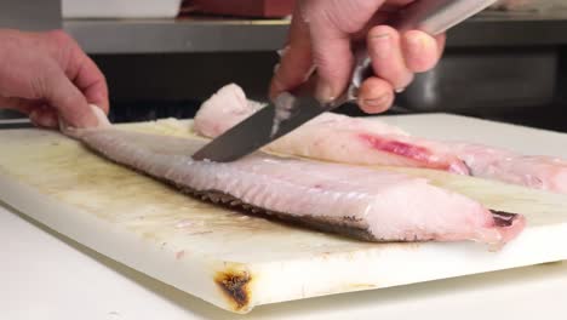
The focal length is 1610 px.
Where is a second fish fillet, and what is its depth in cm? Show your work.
Pixel: (313, 193)
Edges: (66, 131), (516, 233)
Span in the image = √((516 - 66)² + (233 - 131)²) = 461 px
Real span ≈ 42.0 cm
Depth = focal length × real span / span in the image = 1610 × 42.0 / 461 = 146.7 cm
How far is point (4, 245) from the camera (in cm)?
152.4
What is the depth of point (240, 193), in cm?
152.2
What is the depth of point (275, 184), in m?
1.503
